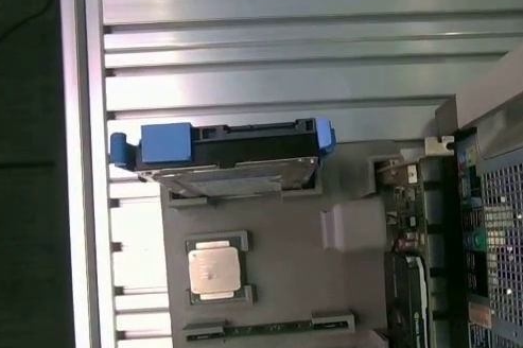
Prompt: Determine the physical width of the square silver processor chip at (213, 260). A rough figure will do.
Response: 4 centimetres

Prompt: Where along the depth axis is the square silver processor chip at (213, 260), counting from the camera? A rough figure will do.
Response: 36 centimetres

